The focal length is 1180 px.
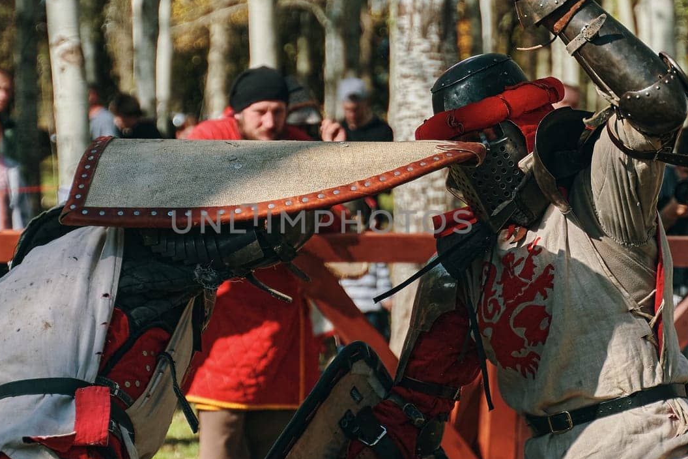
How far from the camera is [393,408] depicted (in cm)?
295

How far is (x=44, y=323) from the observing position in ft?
7.90

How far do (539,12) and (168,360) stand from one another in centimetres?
108

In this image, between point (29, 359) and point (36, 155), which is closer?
point (29, 359)

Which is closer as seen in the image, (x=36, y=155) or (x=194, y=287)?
(x=194, y=287)

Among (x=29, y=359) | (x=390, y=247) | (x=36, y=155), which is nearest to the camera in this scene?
(x=29, y=359)

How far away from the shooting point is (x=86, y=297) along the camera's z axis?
2.44 meters

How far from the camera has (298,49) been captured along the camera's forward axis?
96.8ft

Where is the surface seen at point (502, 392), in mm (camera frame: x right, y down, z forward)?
(384, 394, 2868)

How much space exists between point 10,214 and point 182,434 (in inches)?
69.4

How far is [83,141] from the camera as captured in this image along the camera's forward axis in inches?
242

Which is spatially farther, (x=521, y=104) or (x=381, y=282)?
(x=381, y=282)

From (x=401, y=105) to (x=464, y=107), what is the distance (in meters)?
2.42

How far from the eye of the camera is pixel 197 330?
8.87ft

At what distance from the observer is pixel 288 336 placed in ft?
14.5

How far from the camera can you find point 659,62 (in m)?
2.43

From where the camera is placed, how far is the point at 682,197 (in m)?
4.64

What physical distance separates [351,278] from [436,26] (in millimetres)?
1157

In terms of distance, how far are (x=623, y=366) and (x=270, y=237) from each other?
33.2 inches

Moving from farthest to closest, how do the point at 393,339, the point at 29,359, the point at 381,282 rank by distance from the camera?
the point at 381,282 → the point at 393,339 → the point at 29,359

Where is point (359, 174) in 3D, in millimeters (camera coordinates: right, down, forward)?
(33, -118, 2518)

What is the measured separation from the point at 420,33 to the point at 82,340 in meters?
3.04

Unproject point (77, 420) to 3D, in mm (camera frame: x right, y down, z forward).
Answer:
(-526, 378, 2325)
